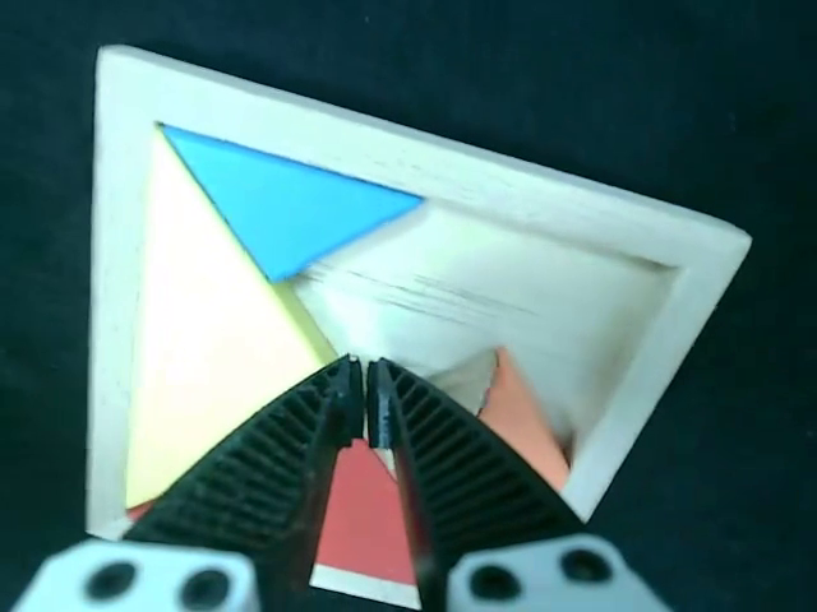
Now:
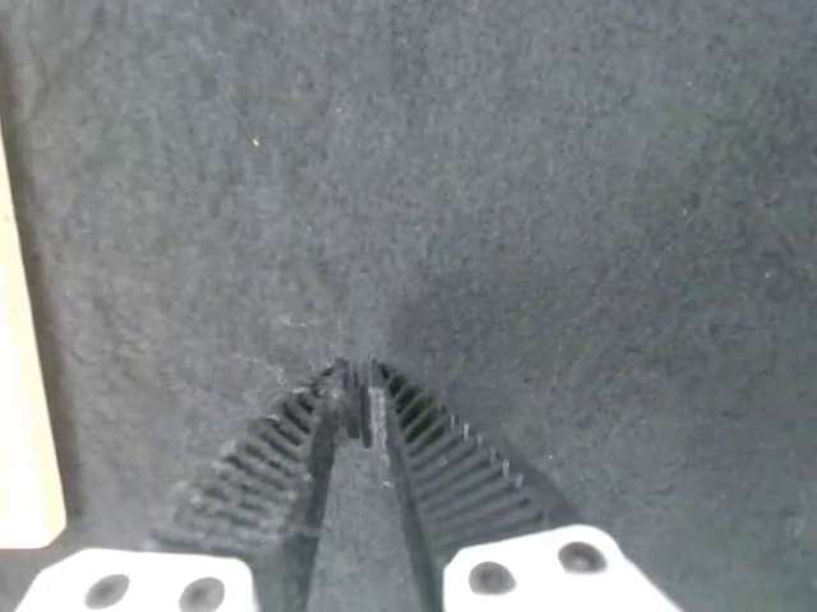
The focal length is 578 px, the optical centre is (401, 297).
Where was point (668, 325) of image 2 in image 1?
out of view
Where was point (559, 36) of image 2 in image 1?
out of view
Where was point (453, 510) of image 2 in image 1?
moved
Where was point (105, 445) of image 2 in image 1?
hidden
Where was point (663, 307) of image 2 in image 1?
out of view
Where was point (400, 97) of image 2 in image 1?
out of view
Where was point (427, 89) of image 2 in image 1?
out of view
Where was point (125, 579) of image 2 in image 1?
on the gripper
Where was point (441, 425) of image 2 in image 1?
on the gripper
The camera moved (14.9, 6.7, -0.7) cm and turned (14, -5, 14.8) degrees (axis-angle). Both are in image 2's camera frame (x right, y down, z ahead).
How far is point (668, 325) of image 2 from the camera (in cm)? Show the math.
In image 1: out of view, so can't triangulate
Estimated depth ≈ 13.9 cm
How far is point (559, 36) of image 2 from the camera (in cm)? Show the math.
In image 1: out of view, so can't triangulate
Estimated depth ≈ 12.4 cm
